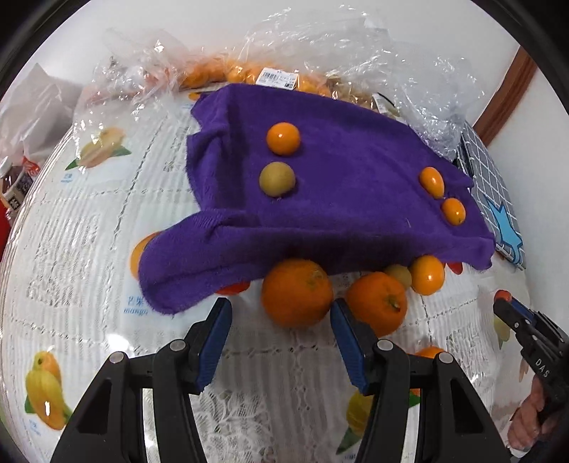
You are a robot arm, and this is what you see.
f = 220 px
Prompt: what's the real distance the large orange at x=296, y=292 to the point at x=320, y=206
I need it in centimeters.
Response: About 8.8 cm.

Prompt: is the point at x=294, y=395 further away than 30 cm from cam
Answer yes or no.
Response: No.

Prompt: How far back from the lens is the yellow-green fruit at x=277, y=178? I need it in centimeters.
Response: About 15.1 cm.

Prompt: How much is the distance from the point at x=294, y=395 to the yellow-green fruit at x=277, y=178? I need it in centimeters.
Response: About 14.2 cm.

Prompt: Compared to the large orange at x=296, y=292, how much farther from the lens is the purple towel at x=338, y=199? I need it in centimeters.
Response: About 7.3 cm.

